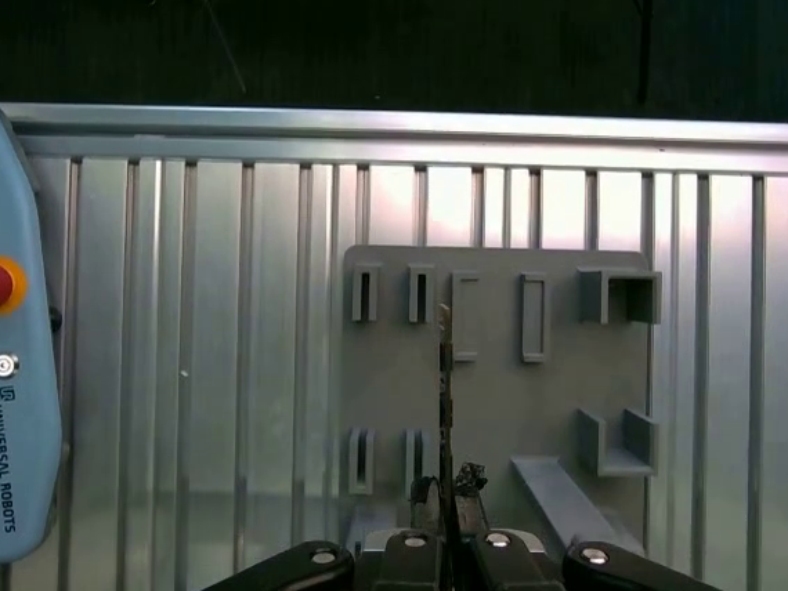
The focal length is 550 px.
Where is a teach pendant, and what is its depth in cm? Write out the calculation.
Position in the image: (3, 348)
Endpoints: (15, 138), (15, 559)
Size in the image = 559 − 138 = 421 px
Physical size ≈ 26.3 cm
Distance = focal length × physical size / size in the image = 550 × 26.3 / 421 = 34.4 cm
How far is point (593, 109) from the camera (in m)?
1.18
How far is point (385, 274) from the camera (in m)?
0.37
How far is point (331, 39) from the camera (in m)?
1.17
